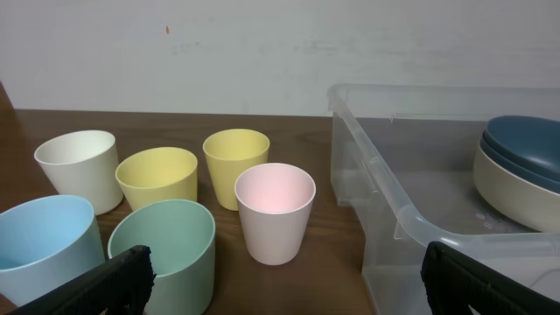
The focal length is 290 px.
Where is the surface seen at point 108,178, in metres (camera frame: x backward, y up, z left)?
(-0.327, -0.023, 0.201)

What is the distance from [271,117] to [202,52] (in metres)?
0.183

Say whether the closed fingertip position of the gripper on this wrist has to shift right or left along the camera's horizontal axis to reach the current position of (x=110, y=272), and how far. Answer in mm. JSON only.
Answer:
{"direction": "left", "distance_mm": 44}

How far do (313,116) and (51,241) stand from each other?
1.561ft

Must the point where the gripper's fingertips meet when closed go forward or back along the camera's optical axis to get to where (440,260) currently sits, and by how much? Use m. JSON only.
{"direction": "back", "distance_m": 0.018}

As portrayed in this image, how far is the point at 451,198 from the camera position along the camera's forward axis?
378 millimetres

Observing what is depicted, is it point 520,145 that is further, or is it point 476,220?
point 476,220

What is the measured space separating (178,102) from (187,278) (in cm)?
46.2

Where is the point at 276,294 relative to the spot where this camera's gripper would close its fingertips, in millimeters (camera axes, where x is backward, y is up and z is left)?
(-166, -92, 3)

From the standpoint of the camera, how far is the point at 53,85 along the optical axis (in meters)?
0.568

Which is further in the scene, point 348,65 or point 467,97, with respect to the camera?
point 348,65

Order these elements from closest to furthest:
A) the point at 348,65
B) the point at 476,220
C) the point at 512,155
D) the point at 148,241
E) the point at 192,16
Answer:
the point at 148,241
the point at 512,155
the point at 476,220
the point at 192,16
the point at 348,65

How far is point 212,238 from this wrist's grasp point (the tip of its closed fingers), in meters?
0.129

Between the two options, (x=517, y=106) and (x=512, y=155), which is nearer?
(x=512, y=155)

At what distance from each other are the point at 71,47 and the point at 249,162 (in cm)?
47.6

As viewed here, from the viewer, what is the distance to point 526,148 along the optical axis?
1.008ft

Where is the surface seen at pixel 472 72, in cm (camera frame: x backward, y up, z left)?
(-55.0, 16.8, -37.2)

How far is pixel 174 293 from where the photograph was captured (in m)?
0.197

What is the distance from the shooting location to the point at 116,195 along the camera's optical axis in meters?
0.350

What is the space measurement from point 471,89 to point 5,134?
75.2 centimetres

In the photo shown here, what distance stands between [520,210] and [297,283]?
263 millimetres

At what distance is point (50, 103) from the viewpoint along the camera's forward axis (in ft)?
1.930

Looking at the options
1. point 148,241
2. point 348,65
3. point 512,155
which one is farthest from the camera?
point 348,65

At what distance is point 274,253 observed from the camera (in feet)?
0.890

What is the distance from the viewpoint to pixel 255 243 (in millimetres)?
268

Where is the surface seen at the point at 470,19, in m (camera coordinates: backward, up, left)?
(-0.501, 0.247, -0.336)

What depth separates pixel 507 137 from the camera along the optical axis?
32.9 centimetres
